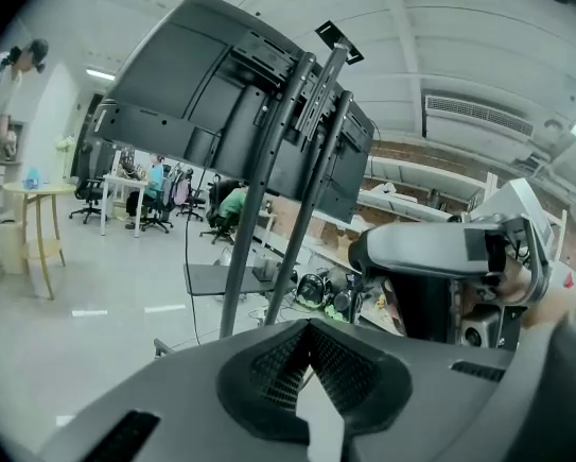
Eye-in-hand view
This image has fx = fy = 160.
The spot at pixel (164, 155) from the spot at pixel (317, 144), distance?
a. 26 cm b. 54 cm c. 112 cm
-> b
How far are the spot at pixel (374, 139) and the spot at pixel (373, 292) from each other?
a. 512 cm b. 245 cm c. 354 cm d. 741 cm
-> b
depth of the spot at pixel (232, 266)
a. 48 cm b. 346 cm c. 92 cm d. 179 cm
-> a
